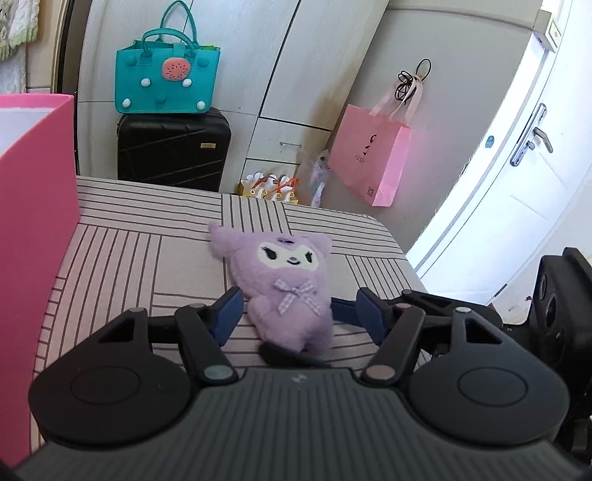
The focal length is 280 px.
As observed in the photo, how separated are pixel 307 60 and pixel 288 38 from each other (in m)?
0.12

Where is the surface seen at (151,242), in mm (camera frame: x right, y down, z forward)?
(-122, 12, 206)

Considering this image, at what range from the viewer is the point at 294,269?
19.2 centimetres

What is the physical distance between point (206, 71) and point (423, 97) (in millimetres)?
647

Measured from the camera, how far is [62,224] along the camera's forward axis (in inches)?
5.92

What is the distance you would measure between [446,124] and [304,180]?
26.30 inches

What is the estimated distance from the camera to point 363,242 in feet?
1.05

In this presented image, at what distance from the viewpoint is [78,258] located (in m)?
0.16

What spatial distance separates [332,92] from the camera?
3.358 ft

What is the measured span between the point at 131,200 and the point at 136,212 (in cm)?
1.9

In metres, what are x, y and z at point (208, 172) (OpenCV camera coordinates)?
(-0.282, -0.177, 0.835)

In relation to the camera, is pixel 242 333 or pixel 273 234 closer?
pixel 242 333

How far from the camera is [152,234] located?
0.21 meters

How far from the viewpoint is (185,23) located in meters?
0.65

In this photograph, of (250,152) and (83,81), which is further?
(250,152)

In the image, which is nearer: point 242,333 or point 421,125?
point 242,333

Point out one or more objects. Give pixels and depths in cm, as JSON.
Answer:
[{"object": "black suitcase", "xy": [171, 147], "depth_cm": 71.7}]

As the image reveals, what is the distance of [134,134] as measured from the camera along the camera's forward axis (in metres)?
0.64
